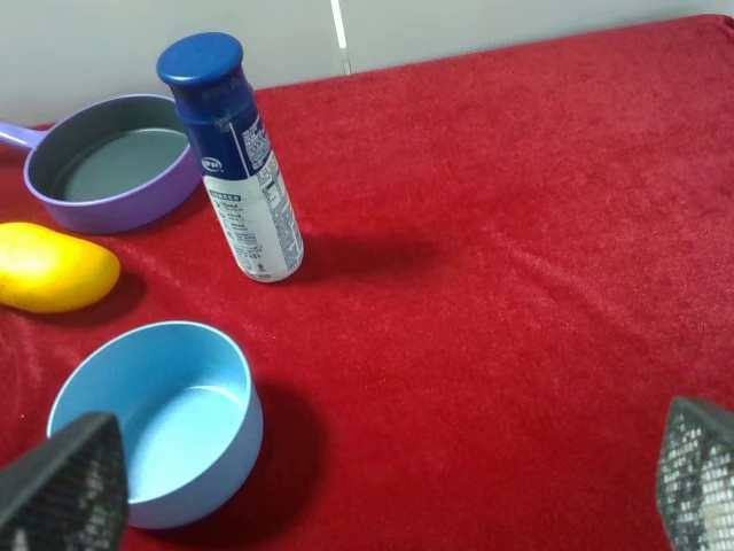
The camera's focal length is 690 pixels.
I need to know which of pixel x=217, y=413 and pixel x=501, y=517 is farther from the camera. -> Pixel x=217, y=413
Guess how far the bottle @ x=235, y=162 is from the lens. -> 421 millimeters
Which has more distance from the camera: pixel x=654, y=138 or pixel x=627, y=518? -> Pixel x=654, y=138
Estimate the distance from the camera to pixel x=21, y=394. -> 472 millimeters
